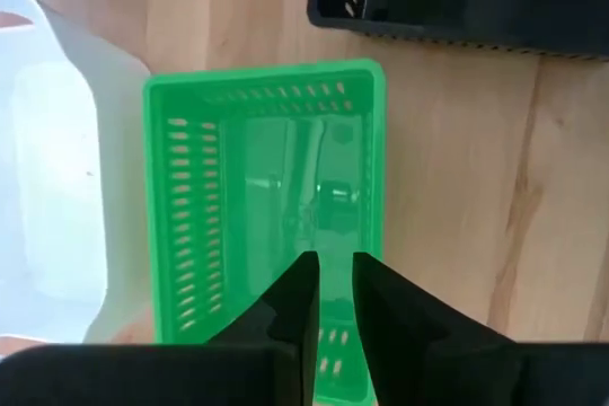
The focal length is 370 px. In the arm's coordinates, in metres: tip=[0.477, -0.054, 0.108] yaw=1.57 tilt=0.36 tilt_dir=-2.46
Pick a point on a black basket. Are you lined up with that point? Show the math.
Black basket: at (575, 28)
Where the gripper would land: (363, 226)
Gap right in the image ≈ 0.103 m
Gap up in the image ≈ 0.101 m
Image right, in the arm's axes = (cos(yaw), sin(yaw)) = (cos(1.57), sin(1.57)) = (0.001, 1.000)
Image up, in the arm's axes = (-sin(yaw), cos(yaw)) = (-1.000, 0.001)
Move = gap right × image right + gap up × image up = 0.103 × (0.001, 1.000) + 0.101 × (-1.000, 0.001) = (-0.101, 0.103) m
Goal = tip + move = (0.477, -0.054) + (-0.101, 0.103) = (0.376, 0.049) m
Distance to move = √((-0.101)² + 0.103²) = 0.144 m
Lined up (within 0.02 m)? 0.144 ≥ 0.02, so no
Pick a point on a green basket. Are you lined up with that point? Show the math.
Green basket: at (265, 135)
Where the gripper would land: (363, 226)
Gap right in the image ≈ -0.059 m
Gap up in the image ≈ 0.055 m
Image right, in the arm's axes = (cos(yaw), sin(yaw)) = (cos(1.57), sin(1.57)) = (0.001, 1.000)
Image up, in the arm's axes = (-sin(yaw), cos(yaw)) = (-1.000, 0.001)
Move = gap right × image right + gap up × image up = -0.059 × (0.001, 1.000) + 0.055 × (-1.000, 0.001) = (-0.055, -0.059) m
Goal = tip + move = (0.477, -0.054) + (-0.055, -0.059) = (0.422, -0.113) m
Distance to move = √((-0.055)² + (-0.059)²) = 0.081 m
Lined up (within 0.02 m)? 0.081 ≥ 0.02, so no
